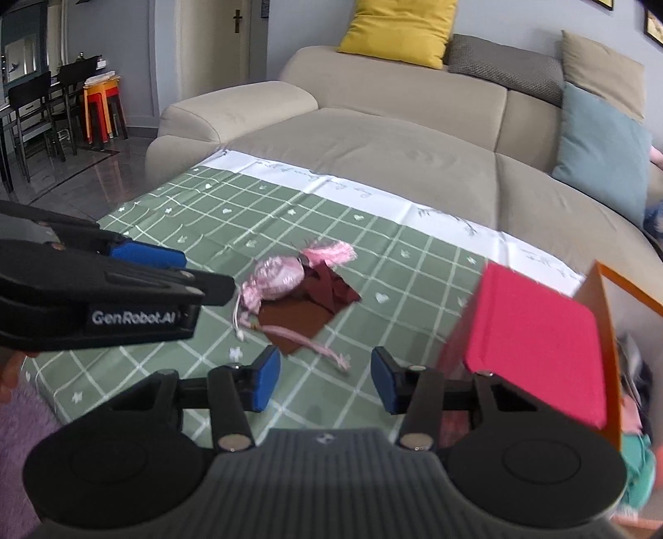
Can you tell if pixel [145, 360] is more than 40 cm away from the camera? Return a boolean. False
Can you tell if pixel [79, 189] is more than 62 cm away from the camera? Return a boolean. True
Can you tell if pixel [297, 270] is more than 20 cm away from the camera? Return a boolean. True
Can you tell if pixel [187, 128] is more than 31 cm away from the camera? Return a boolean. True
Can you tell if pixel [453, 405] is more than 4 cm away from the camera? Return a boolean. True
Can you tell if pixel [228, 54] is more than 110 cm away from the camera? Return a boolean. True
